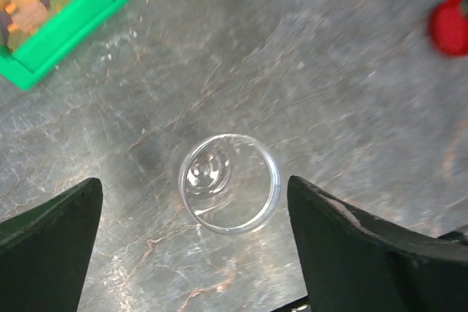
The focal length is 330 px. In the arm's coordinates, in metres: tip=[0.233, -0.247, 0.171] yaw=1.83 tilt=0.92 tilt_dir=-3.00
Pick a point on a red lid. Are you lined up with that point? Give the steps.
Red lid: pixel (458, 32)
Going straight down, the gripper lands at: (169, 169)
Gap right in the picture ≈ 0.309 m
Gap up in the picture ≈ 0.143 m
Picture right, in the arm's axes = (cos(yaw), sin(yaw)) = (cos(1.83), sin(1.83)) = (-0.256, 0.967)
Picture up, in the arm's axes = (-sin(yaw), cos(yaw)) = (-0.967, -0.256)
Move = gap right * picture right + gap up * picture up = 0.309 * (-0.256, 0.967) + 0.143 * (-0.967, -0.256) = (-0.217, 0.262) m
Goal = tip + move = (0.233, -0.247) + (-0.217, 0.262) = (0.016, 0.015) m
Length of the move = sqrt((-0.217)^2 + 0.262^2) = 0.340 m
Lined up (within 0.02 m)? 0.340 >= 0.02, so no
